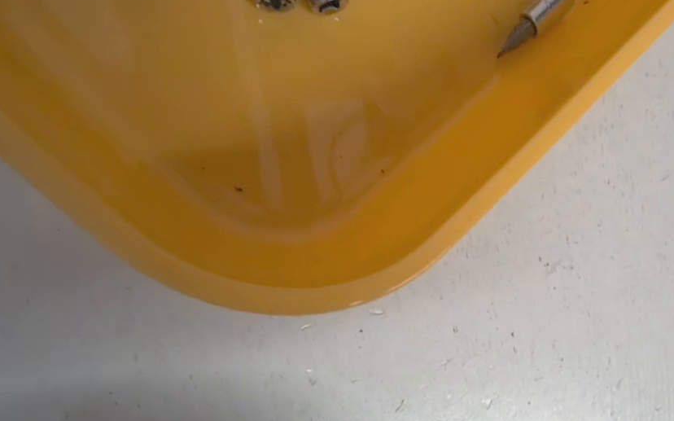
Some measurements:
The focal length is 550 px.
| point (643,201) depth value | 224 mm |
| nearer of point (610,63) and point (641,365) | Point (610,63) |
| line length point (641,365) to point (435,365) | 103 mm |
